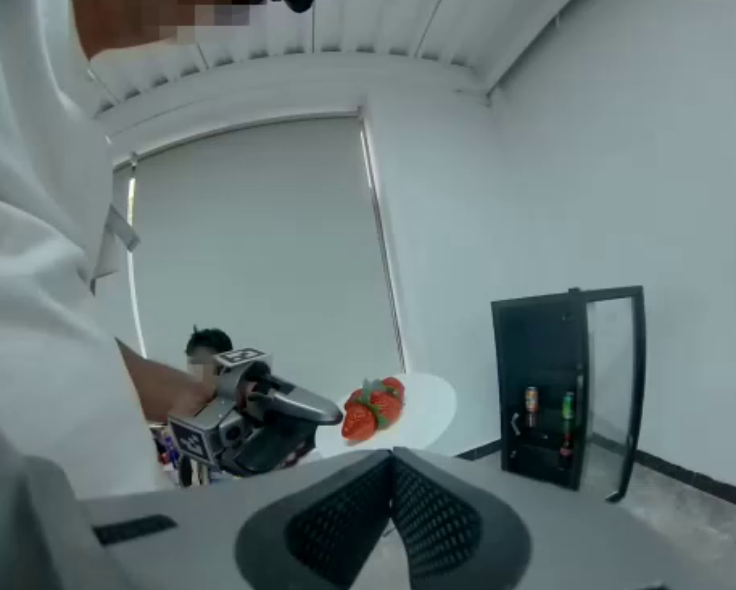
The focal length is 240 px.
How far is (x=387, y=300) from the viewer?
5.273 feet

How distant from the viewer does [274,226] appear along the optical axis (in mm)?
1581

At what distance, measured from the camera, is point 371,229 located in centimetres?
164.1

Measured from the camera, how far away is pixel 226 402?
22.7 centimetres

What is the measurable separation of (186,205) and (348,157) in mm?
1187

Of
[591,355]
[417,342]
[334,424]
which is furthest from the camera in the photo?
[417,342]

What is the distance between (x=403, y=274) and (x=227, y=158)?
1.51m

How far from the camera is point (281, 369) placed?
1514mm

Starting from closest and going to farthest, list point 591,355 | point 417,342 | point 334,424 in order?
point 334,424, point 591,355, point 417,342

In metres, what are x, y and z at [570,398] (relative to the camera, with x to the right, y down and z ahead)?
(0.975, 0.474, 0.861)

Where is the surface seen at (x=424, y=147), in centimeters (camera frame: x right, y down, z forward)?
(37.1, -105.8, 160.9)

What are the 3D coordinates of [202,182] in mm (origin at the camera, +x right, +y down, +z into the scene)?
(-1184, -822, 1563)

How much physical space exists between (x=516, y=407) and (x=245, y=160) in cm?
232.3

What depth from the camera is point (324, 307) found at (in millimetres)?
1572

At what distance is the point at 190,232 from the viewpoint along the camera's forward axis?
1.52 meters

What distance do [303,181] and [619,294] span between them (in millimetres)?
1882

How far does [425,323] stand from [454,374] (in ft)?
1.31

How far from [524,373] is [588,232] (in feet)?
3.27

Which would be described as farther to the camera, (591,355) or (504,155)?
(504,155)

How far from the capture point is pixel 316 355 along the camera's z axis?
1.54 m

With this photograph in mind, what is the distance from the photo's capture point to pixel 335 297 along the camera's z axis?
1583 mm

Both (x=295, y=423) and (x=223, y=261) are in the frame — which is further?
(x=223, y=261)

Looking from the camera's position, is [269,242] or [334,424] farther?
[269,242]
